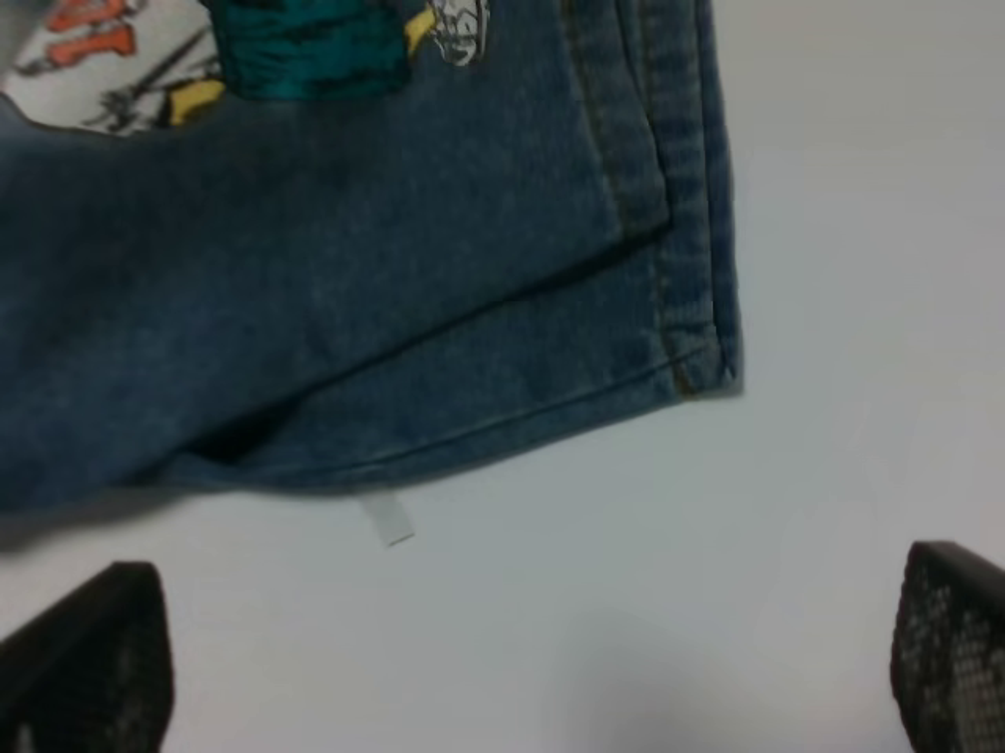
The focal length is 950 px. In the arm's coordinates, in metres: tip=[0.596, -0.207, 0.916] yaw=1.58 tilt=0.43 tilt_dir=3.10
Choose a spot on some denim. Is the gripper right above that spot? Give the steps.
Denim: pixel (462, 270)
Spot straight below the gripper: (481, 495)
Offset right in the image ≈ -0.006 m
Offset up in the image ≈ 0.067 m
Image right, in the arm's axes = (cos(yaw), sin(yaw)) = (cos(1.58), sin(1.58)) = (-0.009, 1.000)
Image up, in the arm's axes = (-sin(yaw), cos(yaw)) = (-1.000, -0.009)
Move = offset right × image right + offset up × image up = -0.006 × (-0.009, 1.000) + 0.067 × (-1.000, -0.009) = (-0.067, -0.007) m
Target = tip + move = (0.596, -0.207) + (-0.067, -0.007) = (0.529, -0.214) m
Distance to move = √((-0.067)² + (-0.007)²) = 0.067 m
Lined up (within 0.02 m)? 0.067 ≥ 0.02, so no
